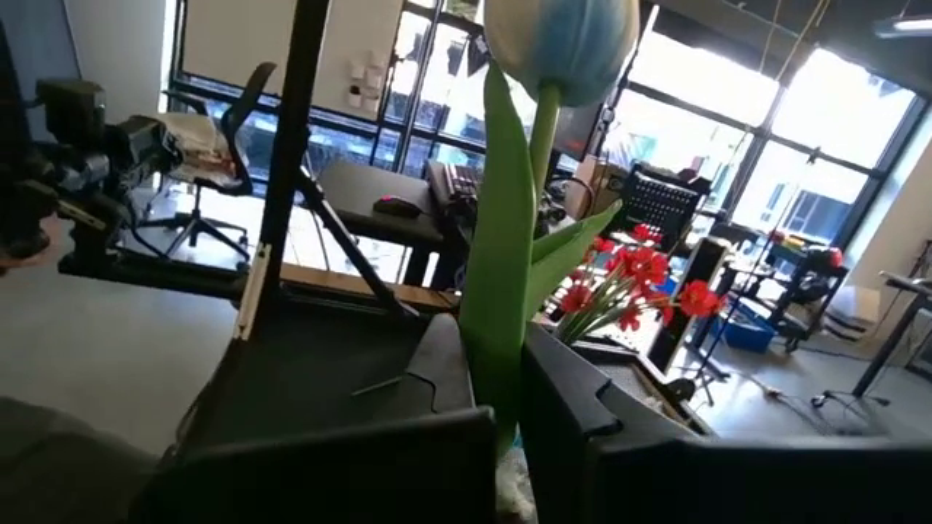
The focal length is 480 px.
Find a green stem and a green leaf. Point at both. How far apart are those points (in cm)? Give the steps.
Green stem: at (548, 99), depth ≈ 11.2 cm
Green leaf: at (500, 253), depth ≈ 9.9 cm
Difference across the image ≈ 3.9 cm
Depth difference = 11.2 - 9.9 = 1.3 cm
Distance = √(difference across the image² + depth difference²) = √(3.9² + 1.3²) = 4.1 cm
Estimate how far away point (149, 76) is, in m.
2.904
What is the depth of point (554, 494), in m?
0.074
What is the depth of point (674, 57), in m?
3.218
